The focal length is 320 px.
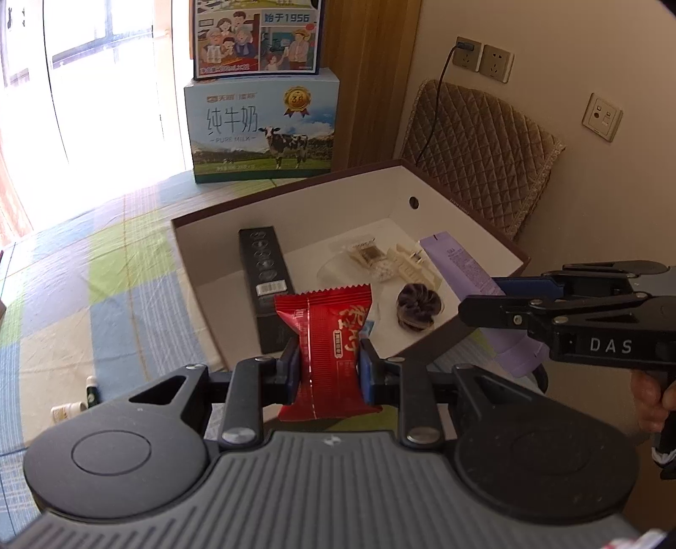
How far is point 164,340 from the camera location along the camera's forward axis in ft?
1.128

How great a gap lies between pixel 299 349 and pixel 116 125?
1.693 m

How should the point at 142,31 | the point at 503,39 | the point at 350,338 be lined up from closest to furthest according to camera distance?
1. the point at 350,338
2. the point at 503,39
3. the point at 142,31

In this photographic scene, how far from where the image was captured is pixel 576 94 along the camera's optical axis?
0.468m

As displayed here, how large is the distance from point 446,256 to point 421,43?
34.29 inches

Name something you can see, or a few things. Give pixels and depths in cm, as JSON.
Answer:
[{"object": "red snack packet", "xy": [328, 351], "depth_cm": 14.1}, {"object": "open brown box", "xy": [440, 199], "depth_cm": 42.6}]

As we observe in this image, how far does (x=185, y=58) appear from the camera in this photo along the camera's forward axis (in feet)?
3.854

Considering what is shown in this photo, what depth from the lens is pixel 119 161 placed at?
132.5 cm

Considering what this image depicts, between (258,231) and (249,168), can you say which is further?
(249,168)

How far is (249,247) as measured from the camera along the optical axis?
35.1cm

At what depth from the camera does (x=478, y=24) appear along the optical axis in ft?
1.861

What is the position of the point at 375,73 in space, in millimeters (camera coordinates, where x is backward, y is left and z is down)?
(-747, -120, -540)

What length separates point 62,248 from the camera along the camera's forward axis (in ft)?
1.382

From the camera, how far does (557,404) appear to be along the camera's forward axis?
0.061 meters

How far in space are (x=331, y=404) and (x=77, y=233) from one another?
59.2cm

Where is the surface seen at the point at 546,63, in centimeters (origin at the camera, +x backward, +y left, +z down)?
(-48.8, -50.1, -48.0)

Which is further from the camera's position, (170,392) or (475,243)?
(475,243)

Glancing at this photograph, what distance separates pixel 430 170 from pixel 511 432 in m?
0.881
